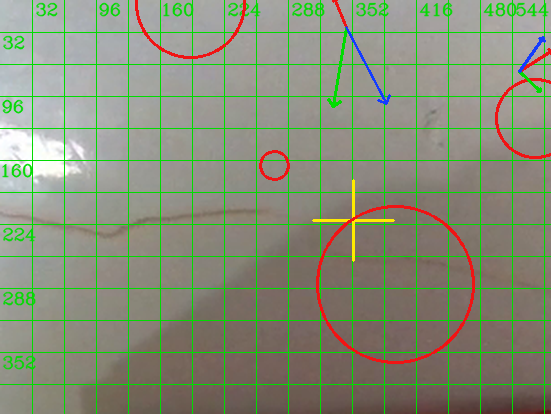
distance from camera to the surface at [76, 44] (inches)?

2.8 inches

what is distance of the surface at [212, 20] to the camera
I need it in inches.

2.8 inches

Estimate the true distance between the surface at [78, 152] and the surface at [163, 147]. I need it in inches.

0.3 inches

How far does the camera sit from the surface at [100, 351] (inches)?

3.3 inches

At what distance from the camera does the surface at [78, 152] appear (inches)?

3.0 inches

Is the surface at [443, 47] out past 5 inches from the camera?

no

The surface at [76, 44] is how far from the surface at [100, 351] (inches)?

1.3 inches

